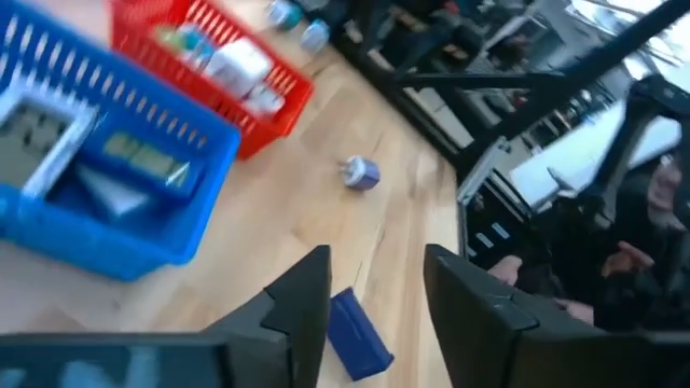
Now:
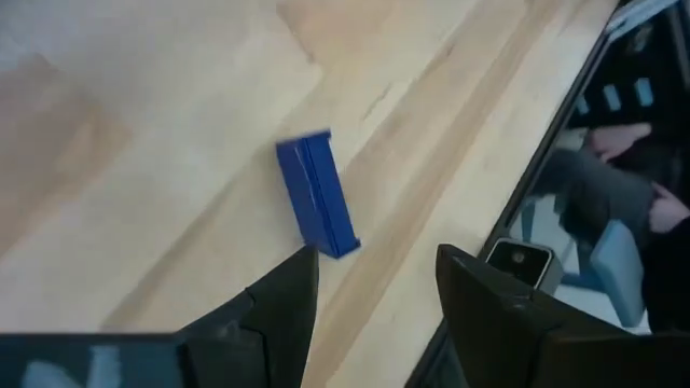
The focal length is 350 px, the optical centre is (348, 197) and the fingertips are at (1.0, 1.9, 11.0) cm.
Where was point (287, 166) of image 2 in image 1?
[329, 322]
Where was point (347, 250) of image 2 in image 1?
[388, 361]
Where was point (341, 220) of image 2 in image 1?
[377, 342]
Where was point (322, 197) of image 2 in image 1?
[362, 329]
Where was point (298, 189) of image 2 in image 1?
[340, 337]
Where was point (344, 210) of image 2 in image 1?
[376, 335]
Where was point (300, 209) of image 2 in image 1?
[343, 352]
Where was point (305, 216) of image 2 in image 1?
[349, 353]
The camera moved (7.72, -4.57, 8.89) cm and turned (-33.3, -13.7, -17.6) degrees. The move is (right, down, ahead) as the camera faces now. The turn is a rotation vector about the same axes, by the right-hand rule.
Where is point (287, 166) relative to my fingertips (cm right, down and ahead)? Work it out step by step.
Match in image 1: (329, 322)
Lens distortion: small
Corrected for the turn = (329, 322) rotated by (33.3, 13.7, 17.6) degrees = (409, 116)
Disparity in x = 409 − 287 = 122 px
Pixels from centre = 409 − 348 = 61 px
Depth = (focal length × move right − pixels from centre × move ahead) ÷ disparity = (350 × 7.72 − 61 × 8.89) ÷ 122 = (2702 − 542.29) ÷ 122 = 2159.71 ÷ 122 = 17.7 cm
Right of the camera = (x − centre x) × depth ÷ focal length = (287 − 348) × 17.7 ÷ 350 = -3.1 cm
Down from the camera = (y − centre y) × depth ÷ focal length = (166 − 197) × 17.7 ÷ 350 = -1.6 cm
Offset = (right, down, depth) − fingertips = (-3.1, -1.6, 17.7) − (1.0, 1.9, 11.0) = (-4.1, -3.5, 6.7) cm
Between the fingers? no
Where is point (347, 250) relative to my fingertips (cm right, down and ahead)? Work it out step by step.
Match in image 1: (388, 361)
Lens distortion: small
Corrected for the turn = (388, 361) rotated by (33.3, 13.7, 17.6) degrees = (450, 168)
Disparity in x = 450 − 347 = 103 px
Pixels from centre = 450 − 348 = 102 px
Depth = (focal length × move right − pixels from centre × move ahead) ÷ disparity = (350 × 7.72 − 102 × 8.89) ÷ 103 = (2702 − 906.78) ÷ 103 = 1795.22 ÷ 103 = 17.4 cm
Right of the camera = (x − centre x) × depth ÷ focal length = (347 − 348) × 17.4 ÷ 350 = 0.0 cm
Down from the camera = (y − centre y) × depth ÷ focal length = (250 − 197) × 17.4 ÷ 350 = 2.6 cm
Offset = (right, down, depth) − fingertips = (0.0, 2.6, 17.4) − (1.0, 1.9, 11.0) = (-1.0, 0.7, 6.4) cm
Between the fingers? no
